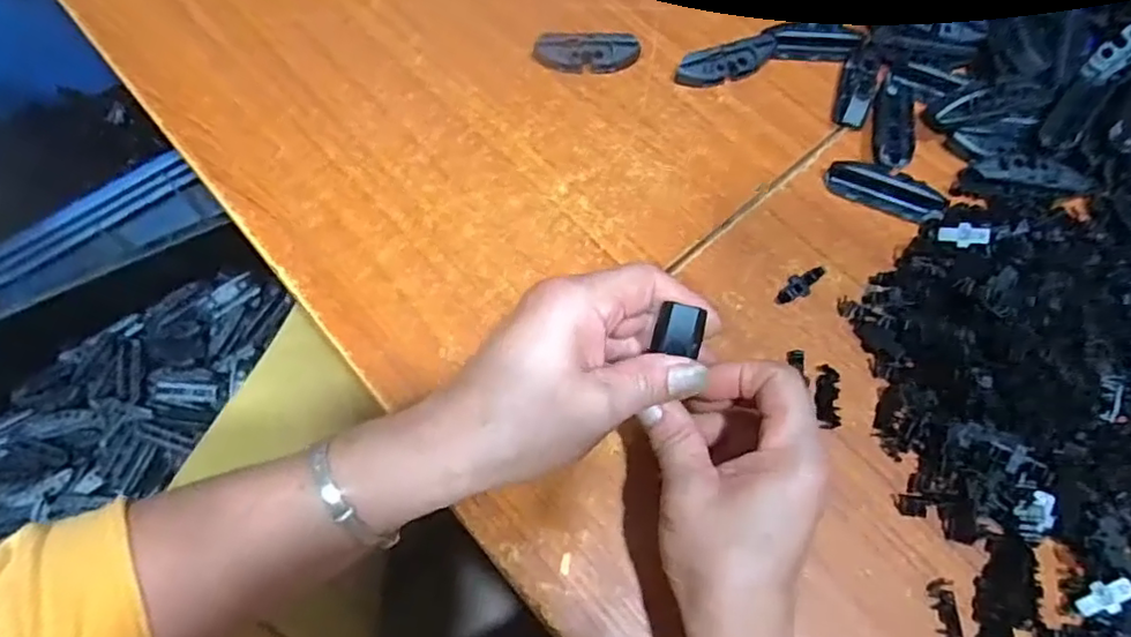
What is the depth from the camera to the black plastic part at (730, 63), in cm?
46.6
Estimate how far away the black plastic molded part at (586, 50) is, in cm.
46.7
